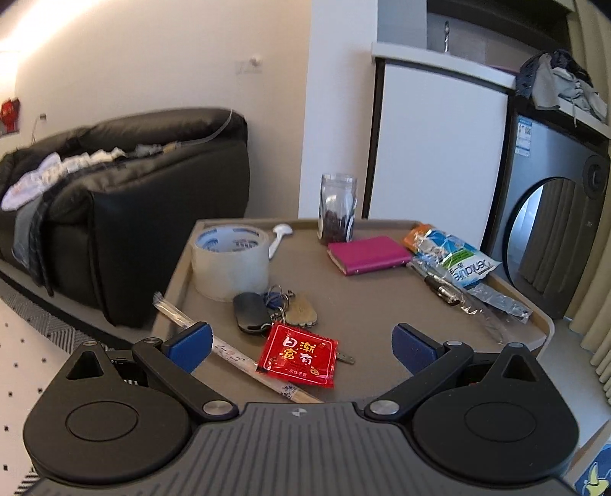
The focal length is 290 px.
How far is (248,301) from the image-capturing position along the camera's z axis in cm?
27.6

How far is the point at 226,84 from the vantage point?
1402 mm

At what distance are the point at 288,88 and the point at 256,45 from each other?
0.340 m

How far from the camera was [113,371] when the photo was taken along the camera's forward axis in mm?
67

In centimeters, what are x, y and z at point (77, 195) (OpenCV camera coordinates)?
(-59.7, -15.9, 57.1)

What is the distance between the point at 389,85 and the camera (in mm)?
774

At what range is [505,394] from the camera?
5.4cm

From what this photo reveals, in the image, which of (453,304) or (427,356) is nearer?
(427,356)

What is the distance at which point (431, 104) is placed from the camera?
0.765 metres

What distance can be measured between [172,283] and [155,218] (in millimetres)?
528

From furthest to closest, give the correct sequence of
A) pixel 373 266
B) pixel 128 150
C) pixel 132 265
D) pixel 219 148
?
pixel 128 150
pixel 219 148
pixel 132 265
pixel 373 266

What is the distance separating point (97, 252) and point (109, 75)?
1851 mm

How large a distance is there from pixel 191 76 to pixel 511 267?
196.9cm

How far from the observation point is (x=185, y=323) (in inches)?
8.97

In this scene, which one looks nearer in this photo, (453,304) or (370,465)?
(370,465)

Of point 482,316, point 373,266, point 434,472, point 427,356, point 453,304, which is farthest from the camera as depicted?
point 373,266

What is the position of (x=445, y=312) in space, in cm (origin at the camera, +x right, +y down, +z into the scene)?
(16.1, 6.4, 28.8)

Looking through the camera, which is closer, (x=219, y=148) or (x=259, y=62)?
(x=219, y=148)

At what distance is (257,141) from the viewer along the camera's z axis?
151.2 cm

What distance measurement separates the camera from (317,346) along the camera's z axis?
8.91 inches

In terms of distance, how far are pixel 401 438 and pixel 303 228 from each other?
1.508ft

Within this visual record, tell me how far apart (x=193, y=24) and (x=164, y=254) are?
1538 millimetres

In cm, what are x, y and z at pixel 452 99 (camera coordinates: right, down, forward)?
(49.2, -51.3, 73.7)
